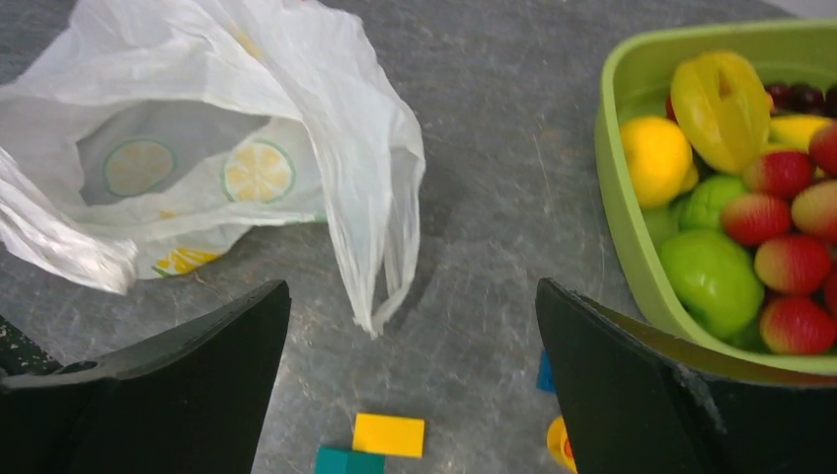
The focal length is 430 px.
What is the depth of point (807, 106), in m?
0.367
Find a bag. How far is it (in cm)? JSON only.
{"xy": [207, 118], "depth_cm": 41.4}
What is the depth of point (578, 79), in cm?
43.7
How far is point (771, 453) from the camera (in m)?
0.056
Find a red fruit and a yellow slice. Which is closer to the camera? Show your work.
Red fruit: pixel (757, 212), depth: about 28.3 cm
Yellow slice: pixel (257, 175), depth: about 33.4 cm
Compare the depths: 28.3 < 33.4
Answer: red fruit
